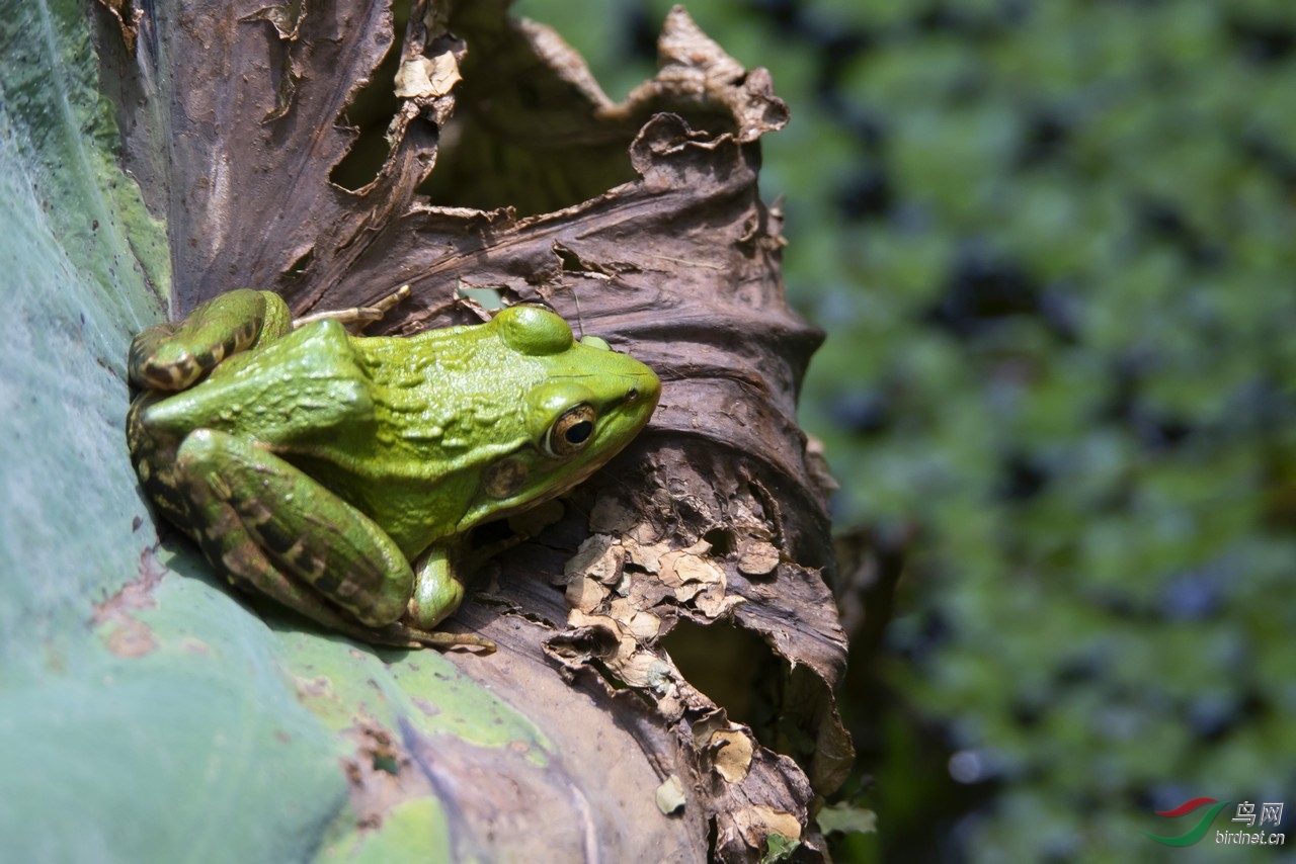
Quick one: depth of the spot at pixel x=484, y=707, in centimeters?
15.0 centimeters
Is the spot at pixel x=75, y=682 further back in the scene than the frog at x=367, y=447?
no
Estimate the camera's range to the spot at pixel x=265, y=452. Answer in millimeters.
158 millimeters
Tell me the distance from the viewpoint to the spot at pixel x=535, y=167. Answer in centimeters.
20.6 centimeters
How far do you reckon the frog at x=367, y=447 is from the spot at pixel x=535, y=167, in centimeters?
5.7 centimeters
